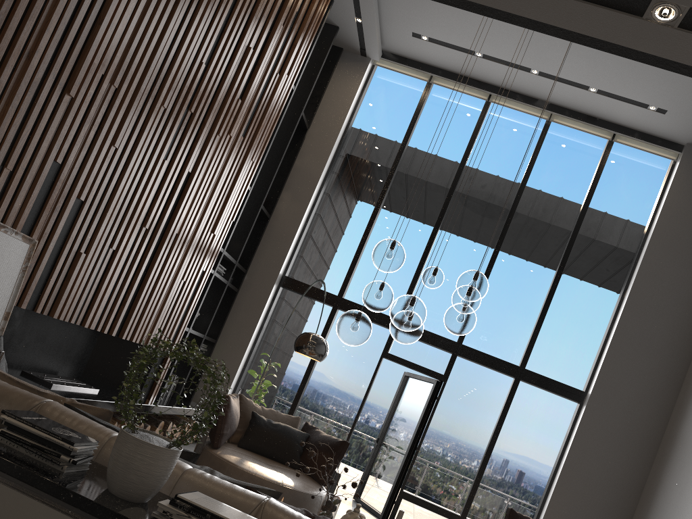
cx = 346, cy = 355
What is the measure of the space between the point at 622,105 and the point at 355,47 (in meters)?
3.56

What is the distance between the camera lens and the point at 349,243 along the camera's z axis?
8.18 metres

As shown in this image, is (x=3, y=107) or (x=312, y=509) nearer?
(x=3, y=107)

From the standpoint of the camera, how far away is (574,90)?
24.4 ft

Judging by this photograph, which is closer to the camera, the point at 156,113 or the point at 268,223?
the point at 156,113

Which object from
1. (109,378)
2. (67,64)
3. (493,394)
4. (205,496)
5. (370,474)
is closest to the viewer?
(205,496)

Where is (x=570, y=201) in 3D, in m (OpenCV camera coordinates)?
(2.99, -2.07, 7.91)

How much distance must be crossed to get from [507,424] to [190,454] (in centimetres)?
581

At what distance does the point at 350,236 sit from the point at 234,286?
173cm

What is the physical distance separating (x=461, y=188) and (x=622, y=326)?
2778mm

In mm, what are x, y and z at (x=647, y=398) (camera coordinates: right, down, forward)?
(3682, 521, 7233)

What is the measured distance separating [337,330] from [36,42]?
235 centimetres

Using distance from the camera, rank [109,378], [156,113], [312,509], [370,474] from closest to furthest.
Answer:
1. [156,113]
2. [312,509]
3. [109,378]
4. [370,474]

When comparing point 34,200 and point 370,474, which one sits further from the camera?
point 370,474

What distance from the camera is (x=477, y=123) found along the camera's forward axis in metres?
8.07

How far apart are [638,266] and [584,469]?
2.65m

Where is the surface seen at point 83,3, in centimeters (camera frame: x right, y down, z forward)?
(-154, -206, 347)

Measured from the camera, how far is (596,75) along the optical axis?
23.0 ft

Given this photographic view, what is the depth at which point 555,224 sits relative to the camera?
25.9 ft

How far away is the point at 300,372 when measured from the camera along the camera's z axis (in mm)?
8043

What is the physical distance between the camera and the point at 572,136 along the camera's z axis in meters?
8.00

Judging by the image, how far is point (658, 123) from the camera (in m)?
7.41

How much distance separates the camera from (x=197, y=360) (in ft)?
6.55
